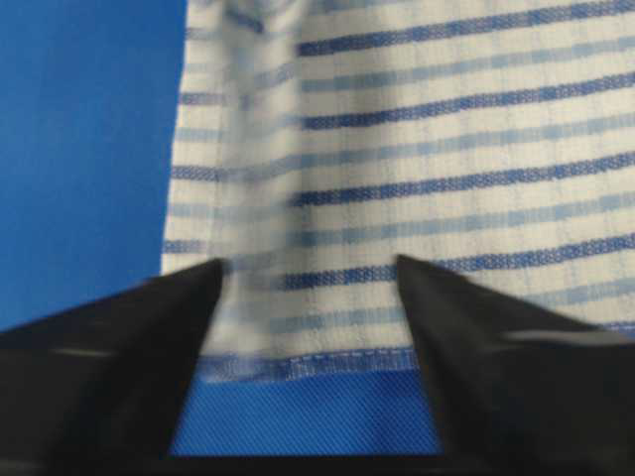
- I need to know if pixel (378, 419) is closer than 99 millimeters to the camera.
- No
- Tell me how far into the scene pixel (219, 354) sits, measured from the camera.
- 197 millimeters
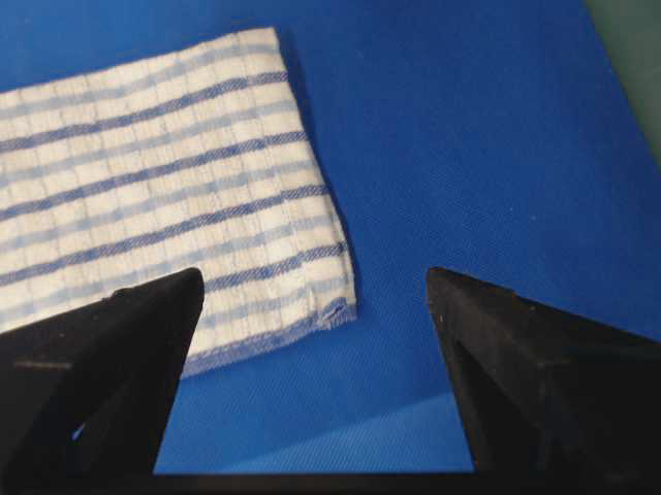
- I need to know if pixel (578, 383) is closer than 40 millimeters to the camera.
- No
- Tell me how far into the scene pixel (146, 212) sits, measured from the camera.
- 279 millimeters
